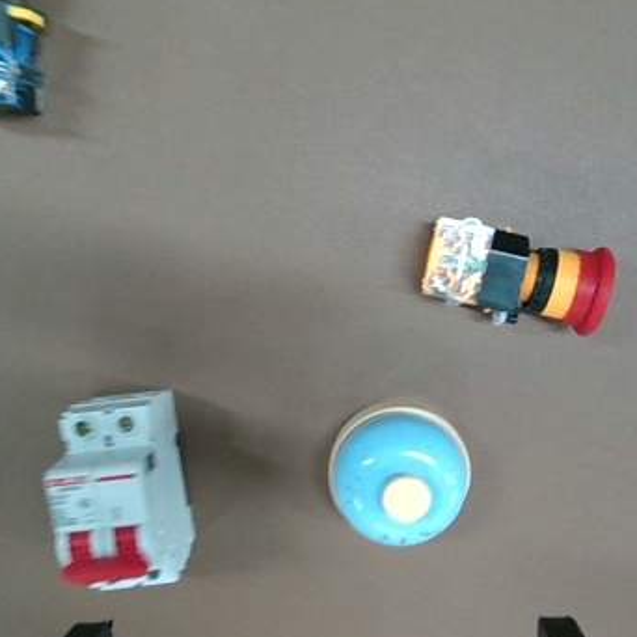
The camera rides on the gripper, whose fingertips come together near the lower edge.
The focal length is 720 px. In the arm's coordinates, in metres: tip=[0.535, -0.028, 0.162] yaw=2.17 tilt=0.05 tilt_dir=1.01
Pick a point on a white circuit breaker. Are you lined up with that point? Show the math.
White circuit breaker: at (118, 501)
Going straight down, the gripper lands at: (337, 452)
Error right in the picture: about -0.081 m
Error up in the picture: about -0.005 m
Picture right, in the arm's axes = (cos(yaw), sin(yaw)) = (cos(2.17), sin(2.17)) = (-0.564, 0.826)
Picture up, in the arm's axes = (-sin(yaw), cos(yaw)) = (-0.826, -0.564)
Move = error right * picture right + error up * picture up = -0.081 * (-0.564, 0.826) + (-0.005) * (-0.826, -0.564) = (0.050, -0.064) m
New position = tip + move = (0.535, -0.028) + (0.050, -0.064) = (0.585, -0.092) m
Distance to move = sqrt(0.050^2 + (-0.064)^2) = 0.081 m
Lined up (within 0.02 m)? 0.081 >= 0.02, so no
